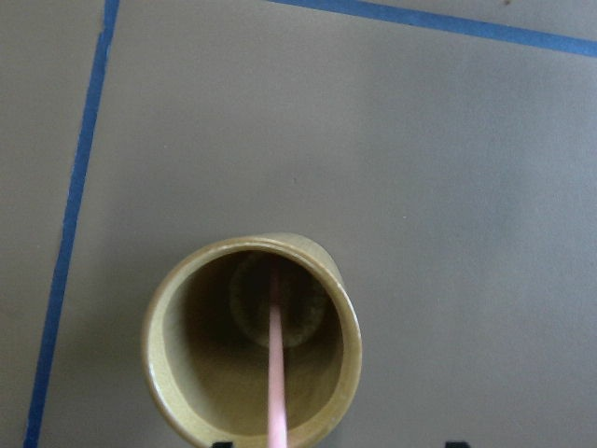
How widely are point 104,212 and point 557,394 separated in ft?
1.07

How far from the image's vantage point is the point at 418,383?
28.5 cm

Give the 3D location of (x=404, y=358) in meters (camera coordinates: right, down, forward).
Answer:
(0.069, 0.090, 0.285)

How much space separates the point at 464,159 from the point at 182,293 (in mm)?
201

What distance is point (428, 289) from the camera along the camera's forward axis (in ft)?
0.94

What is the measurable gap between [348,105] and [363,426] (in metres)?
0.21

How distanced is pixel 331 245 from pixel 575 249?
159mm

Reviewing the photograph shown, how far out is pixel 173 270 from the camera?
0.16 m

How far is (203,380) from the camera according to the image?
7.61 inches

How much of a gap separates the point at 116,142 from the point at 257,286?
0.14 m

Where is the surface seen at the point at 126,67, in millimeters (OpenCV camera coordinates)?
(-117, -105, 292)

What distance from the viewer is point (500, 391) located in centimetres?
28.3

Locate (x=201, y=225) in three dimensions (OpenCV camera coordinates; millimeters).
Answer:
(-66, 2, 291)

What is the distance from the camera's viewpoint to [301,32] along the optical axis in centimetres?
28.8

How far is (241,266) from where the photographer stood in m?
0.28

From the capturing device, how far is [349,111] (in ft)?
0.94

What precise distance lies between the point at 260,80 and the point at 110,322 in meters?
0.19

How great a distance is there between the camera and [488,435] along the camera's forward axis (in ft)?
0.93
